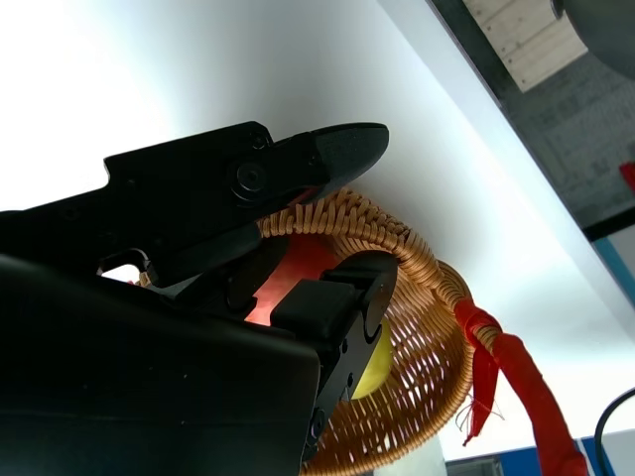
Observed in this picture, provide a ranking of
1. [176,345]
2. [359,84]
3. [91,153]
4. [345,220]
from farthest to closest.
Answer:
[91,153] > [359,84] > [345,220] > [176,345]

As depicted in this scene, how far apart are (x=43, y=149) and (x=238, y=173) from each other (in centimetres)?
21.9

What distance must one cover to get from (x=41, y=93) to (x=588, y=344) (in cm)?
49.7

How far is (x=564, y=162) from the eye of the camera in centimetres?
110.9

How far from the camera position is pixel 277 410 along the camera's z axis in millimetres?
78

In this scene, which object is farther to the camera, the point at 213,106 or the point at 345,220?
the point at 213,106

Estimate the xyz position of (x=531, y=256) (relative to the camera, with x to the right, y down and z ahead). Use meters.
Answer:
(0.159, 0.012, 0.293)

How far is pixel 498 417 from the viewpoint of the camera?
552 millimetres

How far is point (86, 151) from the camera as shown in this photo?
0.234 metres

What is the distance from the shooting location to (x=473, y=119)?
0.686ft

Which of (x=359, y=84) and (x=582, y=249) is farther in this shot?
(x=582, y=249)

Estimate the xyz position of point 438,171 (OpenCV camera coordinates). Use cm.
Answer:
(7.1, -4.2, 23.7)

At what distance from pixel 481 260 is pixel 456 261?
0.061 feet

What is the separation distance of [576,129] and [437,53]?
1.067 meters

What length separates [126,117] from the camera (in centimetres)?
21.6

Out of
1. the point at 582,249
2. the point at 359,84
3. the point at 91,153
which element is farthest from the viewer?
the point at 582,249

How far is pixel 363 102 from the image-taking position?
205mm

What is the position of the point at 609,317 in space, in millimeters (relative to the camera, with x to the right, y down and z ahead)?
(265, 71, 354)

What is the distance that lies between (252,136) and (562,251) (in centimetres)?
28.2

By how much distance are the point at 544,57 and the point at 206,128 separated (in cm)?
91.1

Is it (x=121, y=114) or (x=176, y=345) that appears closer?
(x=176, y=345)

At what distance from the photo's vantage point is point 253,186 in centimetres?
8.2

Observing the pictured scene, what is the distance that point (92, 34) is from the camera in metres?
0.183
